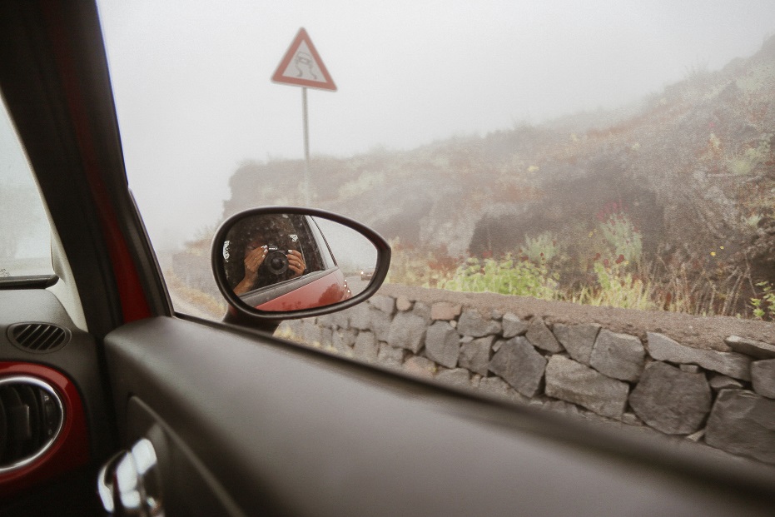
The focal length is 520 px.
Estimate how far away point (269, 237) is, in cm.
127.0
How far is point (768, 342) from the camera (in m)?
1.688
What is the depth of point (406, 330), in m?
3.055
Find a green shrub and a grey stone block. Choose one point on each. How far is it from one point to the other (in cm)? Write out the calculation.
Green shrub: pixel (504, 278), depth ≈ 303.6 cm
Grey stone block: pixel (699, 356), depth ≈ 184.0 cm
Gap in the image plane ≈ 48.4 cm
Depth gap = 303.6 - 184.0 = 119.6 cm
Total distance = √(gap in the image plane² + depth gap²) = √(48.4² + 119.6²) = 129.0 cm
